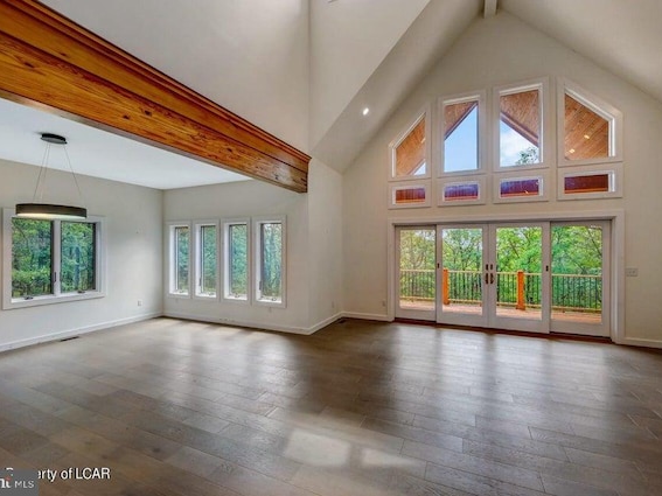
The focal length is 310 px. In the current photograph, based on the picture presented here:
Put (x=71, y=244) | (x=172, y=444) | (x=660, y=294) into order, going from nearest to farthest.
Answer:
(x=172, y=444), (x=660, y=294), (x=71, y=244)

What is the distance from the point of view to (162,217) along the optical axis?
7255 millimetres

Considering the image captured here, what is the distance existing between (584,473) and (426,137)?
18.2 ft

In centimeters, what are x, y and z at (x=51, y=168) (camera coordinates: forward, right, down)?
(526, -478, -136)

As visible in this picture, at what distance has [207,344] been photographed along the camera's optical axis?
488cm

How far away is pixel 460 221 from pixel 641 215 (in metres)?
2.62

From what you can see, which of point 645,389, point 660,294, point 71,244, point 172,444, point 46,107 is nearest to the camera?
point 46,107

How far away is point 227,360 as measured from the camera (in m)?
4.20

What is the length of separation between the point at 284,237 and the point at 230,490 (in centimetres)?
416

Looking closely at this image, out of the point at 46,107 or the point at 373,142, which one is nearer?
the point at 46,107

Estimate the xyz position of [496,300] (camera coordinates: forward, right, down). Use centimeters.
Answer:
(574, 310, 98)

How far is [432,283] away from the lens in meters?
6.23

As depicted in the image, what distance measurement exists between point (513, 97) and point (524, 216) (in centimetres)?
225

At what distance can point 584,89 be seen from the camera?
512 centimetres

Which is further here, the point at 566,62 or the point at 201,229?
the point at 201,229

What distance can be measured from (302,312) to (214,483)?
358 centimetres

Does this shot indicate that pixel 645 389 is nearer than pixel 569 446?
No

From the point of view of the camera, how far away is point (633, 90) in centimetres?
483

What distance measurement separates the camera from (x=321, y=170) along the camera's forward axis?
5.84 meters

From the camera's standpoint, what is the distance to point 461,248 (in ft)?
19.7

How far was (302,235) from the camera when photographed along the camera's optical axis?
550 centimetres

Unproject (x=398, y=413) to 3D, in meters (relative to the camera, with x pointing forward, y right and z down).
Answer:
(2.82, 0.62, 1.52)

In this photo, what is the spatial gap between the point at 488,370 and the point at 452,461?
1958mm
